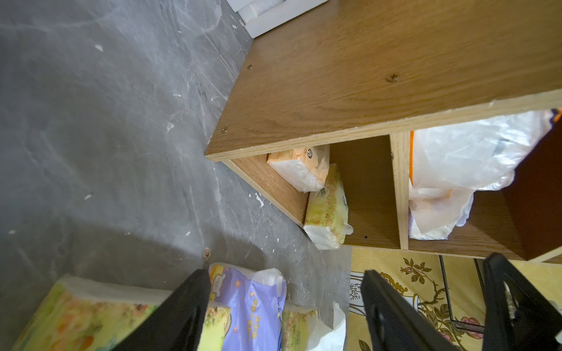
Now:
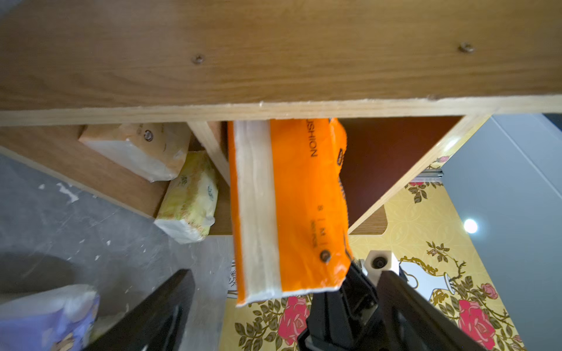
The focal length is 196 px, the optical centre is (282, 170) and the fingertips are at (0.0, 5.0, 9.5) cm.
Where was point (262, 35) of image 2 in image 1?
[458, 36]
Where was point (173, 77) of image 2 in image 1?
[375, 98]
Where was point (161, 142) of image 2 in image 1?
[316, 158]
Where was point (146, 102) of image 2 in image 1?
[360, 122]
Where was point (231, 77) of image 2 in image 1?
[440, 84]
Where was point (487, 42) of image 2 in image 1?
out of view
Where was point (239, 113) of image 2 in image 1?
[457, 117]
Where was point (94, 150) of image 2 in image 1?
[273, 169]
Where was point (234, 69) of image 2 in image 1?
[439, 77]
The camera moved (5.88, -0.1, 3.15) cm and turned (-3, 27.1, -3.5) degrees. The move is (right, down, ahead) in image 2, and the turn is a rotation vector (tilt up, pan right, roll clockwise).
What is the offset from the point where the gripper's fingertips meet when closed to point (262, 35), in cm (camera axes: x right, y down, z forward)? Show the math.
In image 1: (458, 36)
Lens distortion: small
Corrected for the turn = (458, 36) rotated by (3, -27.1, 3.5) degrees = (342, 62)
Shift in x = 342 - 262 = 80 px
Pixels from centre = 342 - 282 = 60 px
Depth = (focal length × move right - pixels from centre × move ahead) / shift = (196 × 5.88 - 60 × 3.15) / 80 = (1152.48 - 189) / 80 = 963.48 / 80 = 12.0 cm
Right of the camera ≈ -1.2 cm
Down from the camera ≈ -7.7 cm
From the fingertips = (right, down, depth) - fingertips = (-1.2, -7.7, 12.0) - (0.0, 5.0, 9.5) = (-1.2, -12.7, 2.5) cm
Between the fingers? no
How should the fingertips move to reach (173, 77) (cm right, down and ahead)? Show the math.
In image 1: (375, 98)
Lens distortion: small
Corrected for the turn = (375, 98) rotated by (3, -27.1, 3.5) degrees = (281, 97)
Shift in x = 281 - 173 = 108 px
Pixels from centre = 281 - 282 = -1 px
Depth = (focal length × move right - pixels from centre × move ahead) / shift = (196 × 5.88 - (-1) × 3.15) / 108 = (1152.48 - (-3.15)) / 108 = 1155.63 / 108 = 10.7 cm
Right of the camera ≈ -6.0 cm
Down from the camera ≈ -4.7 cm
From the fingertips = (right, down, depth) - fingertips = (-6.0, -4.7, 10.7) - (0.0, 5.0, 9.5) = (-6.0, -9.7, 1.2) cm
Between the fingers? no
